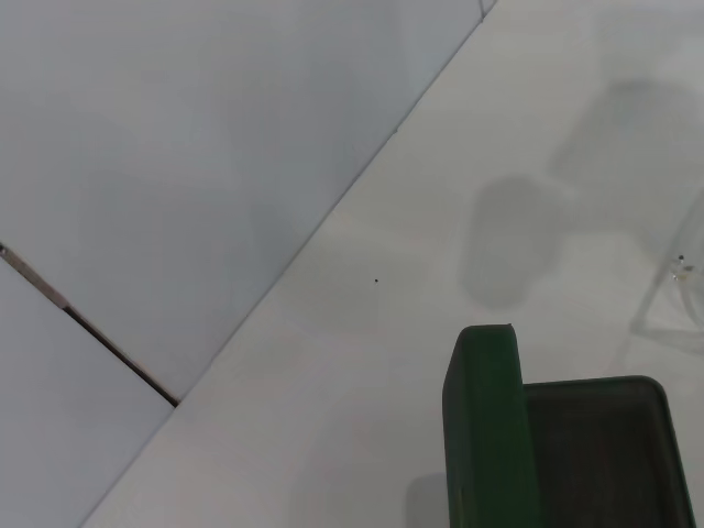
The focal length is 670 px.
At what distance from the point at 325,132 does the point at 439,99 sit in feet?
0.391

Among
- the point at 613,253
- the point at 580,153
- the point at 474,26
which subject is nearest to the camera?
the point at 613,253

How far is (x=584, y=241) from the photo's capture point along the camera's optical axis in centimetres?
39.5

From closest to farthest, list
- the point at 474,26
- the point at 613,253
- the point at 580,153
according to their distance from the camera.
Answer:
the point at 613,253 < the point at 580,153 < the point at 474,26

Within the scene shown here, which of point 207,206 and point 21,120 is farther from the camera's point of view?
point 207,206

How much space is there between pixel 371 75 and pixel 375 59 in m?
0.011

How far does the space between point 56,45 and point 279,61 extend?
5.56 inches

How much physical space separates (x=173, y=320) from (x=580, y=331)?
0.233m

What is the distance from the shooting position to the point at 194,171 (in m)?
0.382

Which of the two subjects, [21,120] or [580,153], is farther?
[580,153]

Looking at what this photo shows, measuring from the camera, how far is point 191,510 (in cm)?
37.5

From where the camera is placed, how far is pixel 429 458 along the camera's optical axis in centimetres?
34.4

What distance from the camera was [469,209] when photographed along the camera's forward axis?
44.5 centimetres

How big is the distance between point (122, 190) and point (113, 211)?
12 mm

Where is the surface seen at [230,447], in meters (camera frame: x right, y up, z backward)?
(-0.067, -0.105, -0.393)

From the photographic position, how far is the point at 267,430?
39.0cm

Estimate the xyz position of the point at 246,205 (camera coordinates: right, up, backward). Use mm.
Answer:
(-62, 39, -422)

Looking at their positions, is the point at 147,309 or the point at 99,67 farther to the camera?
the point at 147,309

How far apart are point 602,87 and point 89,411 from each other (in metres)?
0.394

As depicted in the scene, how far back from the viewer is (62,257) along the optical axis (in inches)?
13.18

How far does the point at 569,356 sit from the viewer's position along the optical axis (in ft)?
1.153

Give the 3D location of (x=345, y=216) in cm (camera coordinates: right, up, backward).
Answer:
(0.1, 3.7, -48.4)

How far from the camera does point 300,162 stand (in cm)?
45.0
